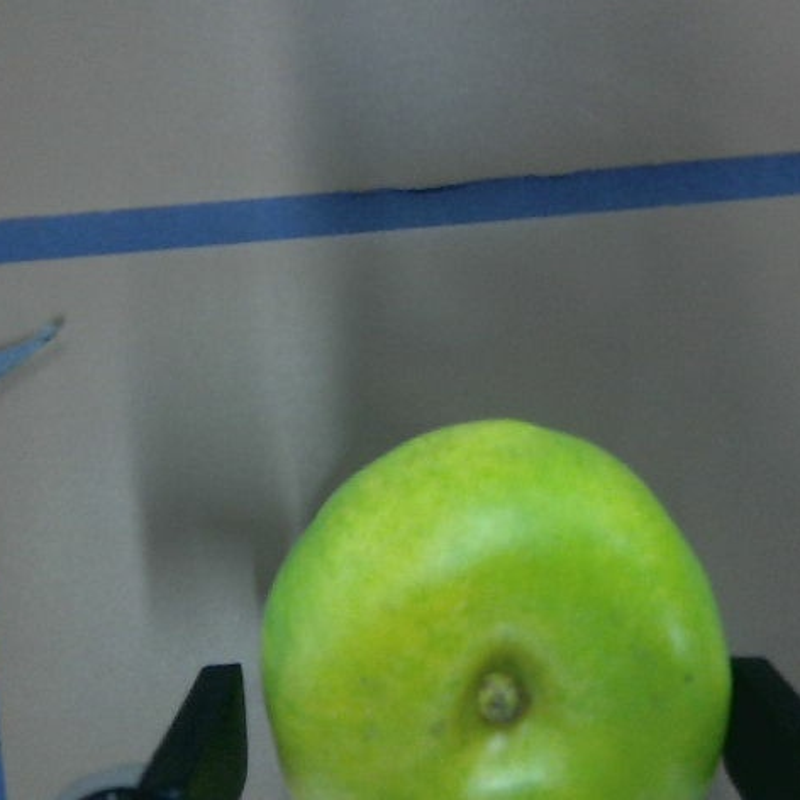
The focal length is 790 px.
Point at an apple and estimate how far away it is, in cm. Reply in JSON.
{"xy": [490, 614], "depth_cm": 12.4}
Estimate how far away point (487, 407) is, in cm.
18.1
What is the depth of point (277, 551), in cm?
18.0
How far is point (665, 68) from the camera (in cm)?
18.2
